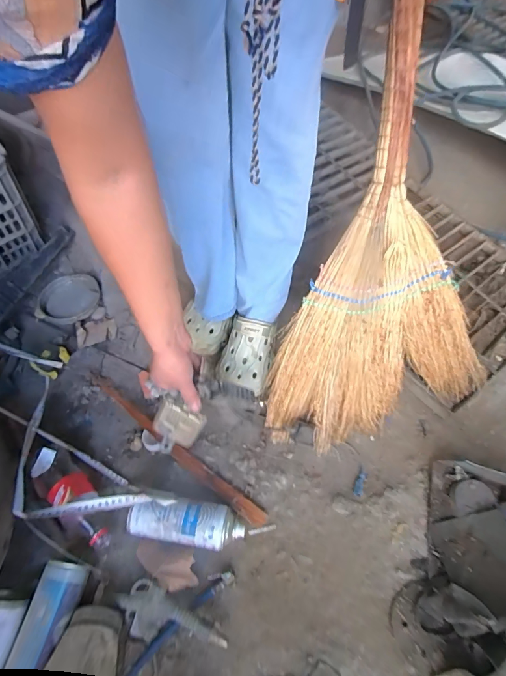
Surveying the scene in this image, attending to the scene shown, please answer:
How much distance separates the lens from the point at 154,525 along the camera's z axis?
58.1cm

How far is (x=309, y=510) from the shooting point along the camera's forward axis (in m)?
0.641

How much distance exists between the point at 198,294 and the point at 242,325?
0.108 metres

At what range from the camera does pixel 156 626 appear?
0.536 metres

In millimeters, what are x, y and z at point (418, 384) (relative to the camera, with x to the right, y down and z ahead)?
(335, 94, 756)

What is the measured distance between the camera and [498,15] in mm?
1614

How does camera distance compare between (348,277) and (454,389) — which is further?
(454,389)

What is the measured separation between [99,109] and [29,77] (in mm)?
53

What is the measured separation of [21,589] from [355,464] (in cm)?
58.1

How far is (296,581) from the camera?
1.919 feet

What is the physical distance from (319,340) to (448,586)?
16.45 inches

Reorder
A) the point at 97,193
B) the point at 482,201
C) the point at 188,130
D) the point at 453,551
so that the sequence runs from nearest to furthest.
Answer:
the point at 97,193
the point at 188,130
the point at 453,551
the point at 482,201

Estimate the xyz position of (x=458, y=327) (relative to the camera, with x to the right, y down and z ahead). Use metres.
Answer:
(0.386, -0.019, 0.699)

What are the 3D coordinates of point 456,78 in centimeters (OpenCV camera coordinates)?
(76.4, -97.1, 139.7)

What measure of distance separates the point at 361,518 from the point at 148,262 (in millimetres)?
545

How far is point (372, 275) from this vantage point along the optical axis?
626 millimetres

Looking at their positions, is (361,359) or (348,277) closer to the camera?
(348,277)

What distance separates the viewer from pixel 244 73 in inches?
18.31

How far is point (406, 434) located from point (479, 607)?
0.283m

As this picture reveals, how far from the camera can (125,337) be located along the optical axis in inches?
33.27

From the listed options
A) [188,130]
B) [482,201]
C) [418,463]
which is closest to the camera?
[188,130]

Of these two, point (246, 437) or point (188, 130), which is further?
point (246, 437)

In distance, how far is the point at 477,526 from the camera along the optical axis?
595 mm
